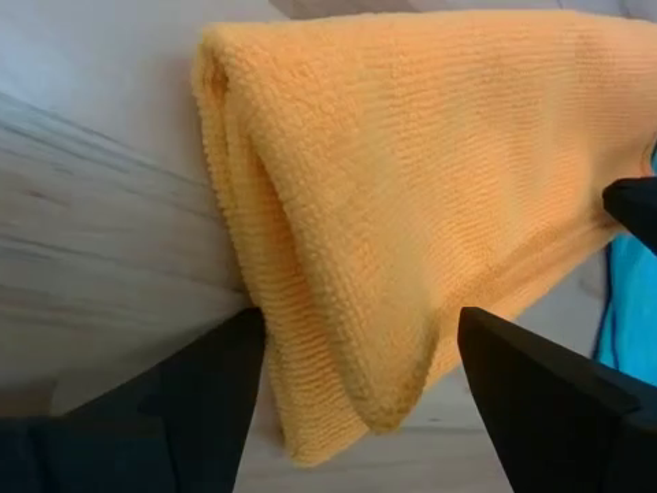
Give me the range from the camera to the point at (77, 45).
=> 7 cm
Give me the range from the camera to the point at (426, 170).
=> 11 cm
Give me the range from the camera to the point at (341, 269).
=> 9 cm
